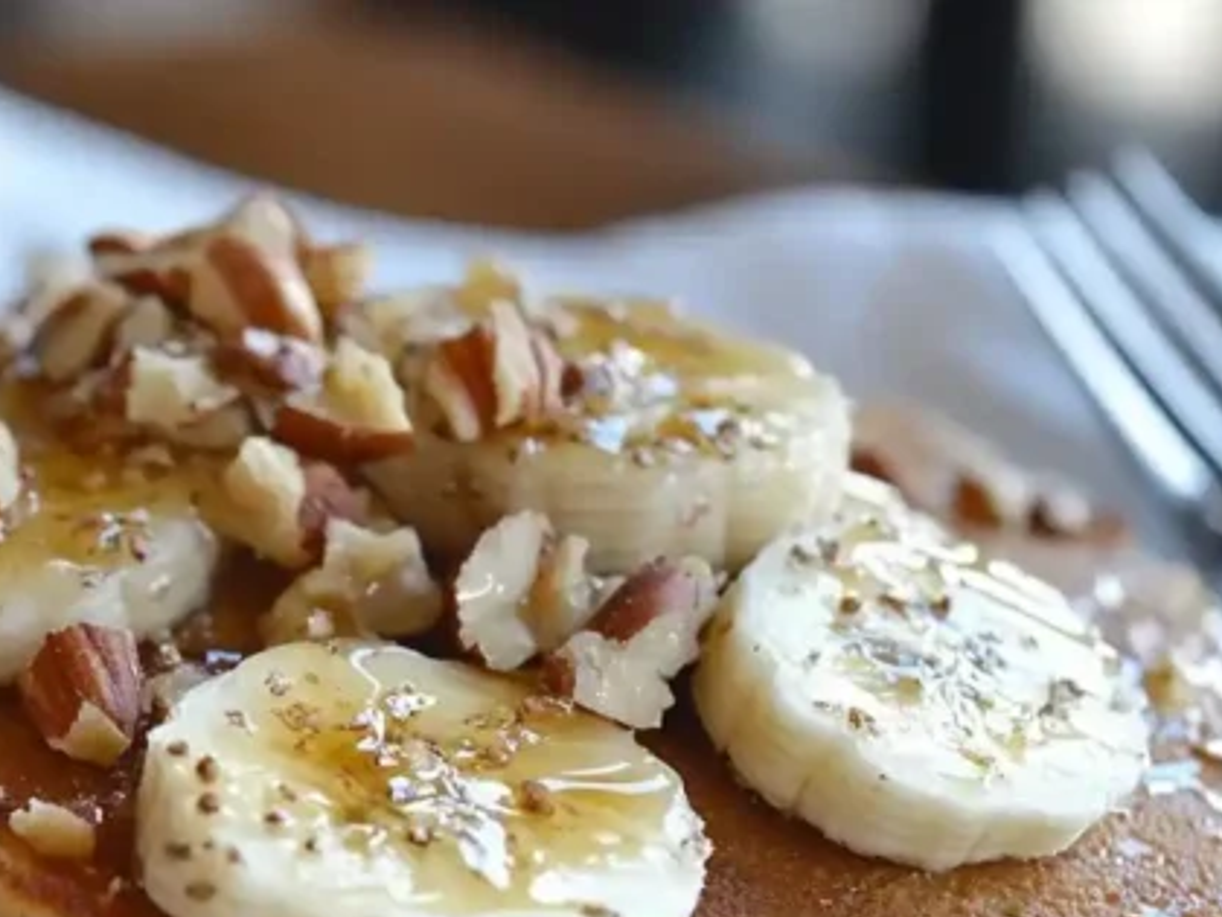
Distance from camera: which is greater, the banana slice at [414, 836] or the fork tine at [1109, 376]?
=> fork tine
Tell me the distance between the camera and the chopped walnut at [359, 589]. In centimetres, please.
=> 22.6
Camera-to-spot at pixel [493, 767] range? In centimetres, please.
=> 20.9
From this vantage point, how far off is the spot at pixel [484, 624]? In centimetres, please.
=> 22.1
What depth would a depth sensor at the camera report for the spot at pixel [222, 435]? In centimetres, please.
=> 23.6
